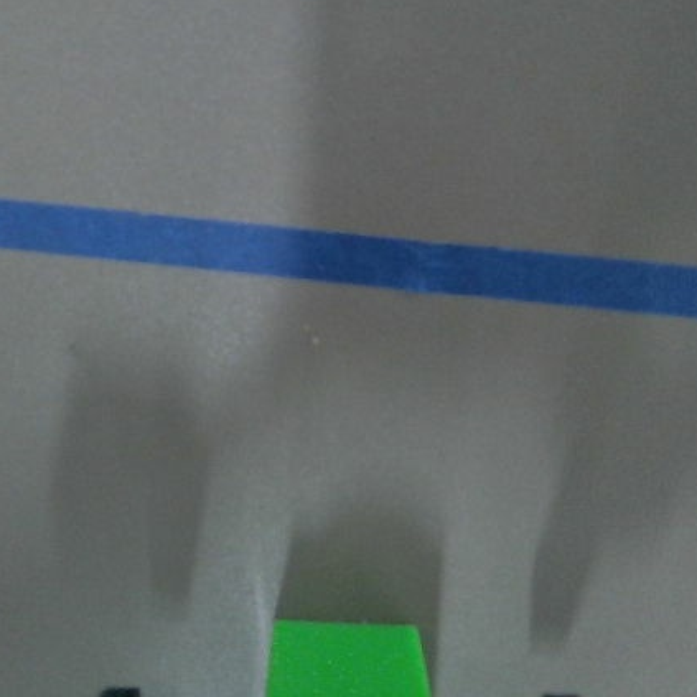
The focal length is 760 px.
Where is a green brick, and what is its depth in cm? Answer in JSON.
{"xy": [346, 661], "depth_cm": 15.4}
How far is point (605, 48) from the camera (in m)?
0.143
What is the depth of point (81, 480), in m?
0.164
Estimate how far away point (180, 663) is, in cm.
17.1
